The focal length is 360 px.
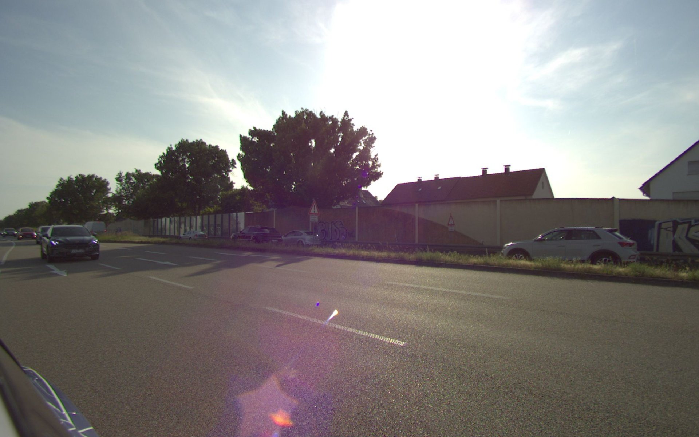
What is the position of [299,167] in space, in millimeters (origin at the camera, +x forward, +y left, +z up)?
(39618, 4910, 5305)

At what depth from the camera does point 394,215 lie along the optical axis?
28.4 meters

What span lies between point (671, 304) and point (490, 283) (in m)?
3.45

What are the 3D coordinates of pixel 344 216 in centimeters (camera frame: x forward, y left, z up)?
(3213, -5, 2)

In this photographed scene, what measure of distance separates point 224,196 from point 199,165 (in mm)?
12793

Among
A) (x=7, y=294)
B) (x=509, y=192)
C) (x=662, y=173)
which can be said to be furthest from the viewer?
(x=509, y=192)

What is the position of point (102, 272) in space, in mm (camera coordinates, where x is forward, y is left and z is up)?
(12419, 8279, -1844)

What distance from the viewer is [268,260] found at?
16511 millimetres

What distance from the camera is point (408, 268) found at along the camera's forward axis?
12432 millimetres

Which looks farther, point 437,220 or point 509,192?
point 509,192

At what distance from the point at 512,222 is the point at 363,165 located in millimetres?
24202

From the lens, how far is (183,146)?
62.0 metres

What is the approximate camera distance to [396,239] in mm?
28252

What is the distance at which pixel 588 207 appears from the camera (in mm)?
19624

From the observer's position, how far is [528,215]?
71.2 ft

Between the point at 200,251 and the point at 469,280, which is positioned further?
the point at 200,251

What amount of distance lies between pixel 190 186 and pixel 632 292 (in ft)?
198

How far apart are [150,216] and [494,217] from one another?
73.7m

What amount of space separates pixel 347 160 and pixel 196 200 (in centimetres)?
3591

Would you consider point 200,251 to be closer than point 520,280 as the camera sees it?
No

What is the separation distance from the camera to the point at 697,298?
277 inches

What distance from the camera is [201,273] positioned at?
1185 centimetres

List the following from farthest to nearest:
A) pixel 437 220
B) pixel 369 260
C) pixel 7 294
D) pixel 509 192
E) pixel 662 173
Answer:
pixel 509 192
pixel 662 173
pixel 437 220
pixel 369 260
pixel 7 294
